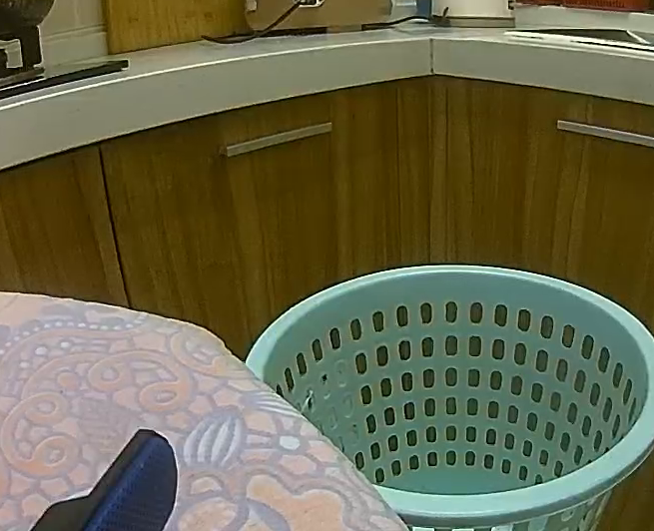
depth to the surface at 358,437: 0.509 meters
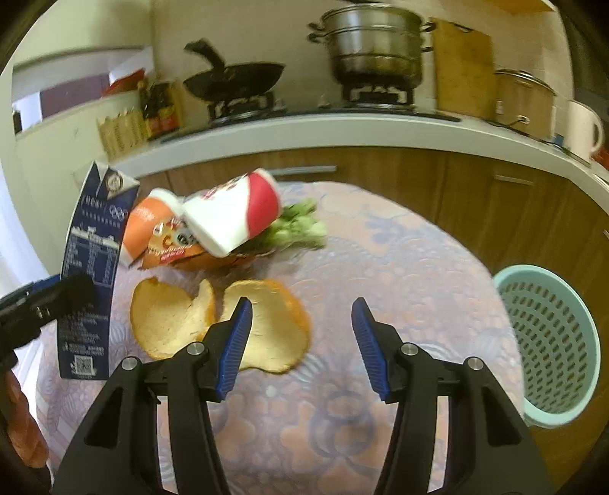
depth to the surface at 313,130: 0.368 meters
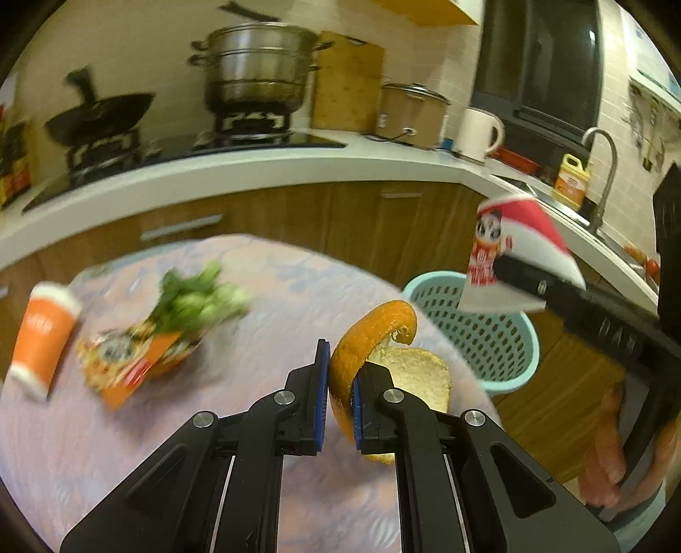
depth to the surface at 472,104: 1.049 meters
